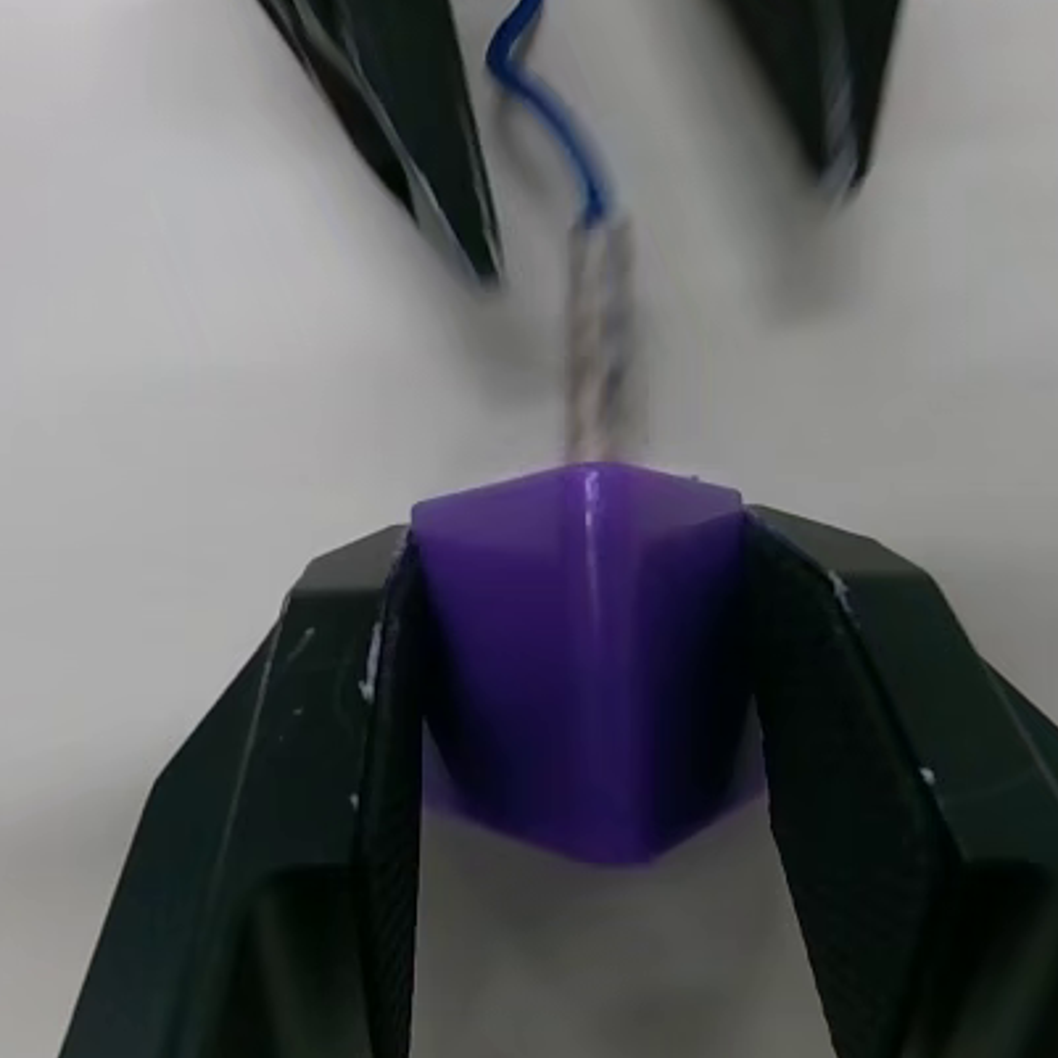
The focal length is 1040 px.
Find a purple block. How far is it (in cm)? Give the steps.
Pixel: (589, 721)
Edges: (575, 465), (590, 858)
Size in pixels = √((590 − 575)² + (858 − 465)²) = 393 px
Physical size ≈ 3.0 cm
Distance = focal length × physical size ÷ size in pixels = 1040 × 3.0 ÷ 393 = 7.9 cm
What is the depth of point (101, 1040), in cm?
5.3
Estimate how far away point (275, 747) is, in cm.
6.4
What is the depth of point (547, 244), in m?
0.110
